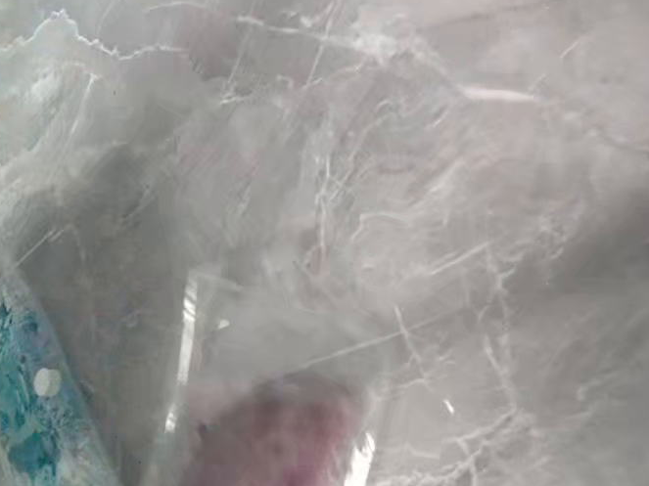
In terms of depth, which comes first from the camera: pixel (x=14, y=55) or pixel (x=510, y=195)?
pixel (x=510, y=195)
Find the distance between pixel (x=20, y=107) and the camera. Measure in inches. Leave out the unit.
14.8
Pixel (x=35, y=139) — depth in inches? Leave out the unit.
14.2
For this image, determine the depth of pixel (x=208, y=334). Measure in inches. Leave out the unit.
9.5
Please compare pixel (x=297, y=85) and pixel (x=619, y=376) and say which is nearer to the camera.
pixel (x=619, y=376)
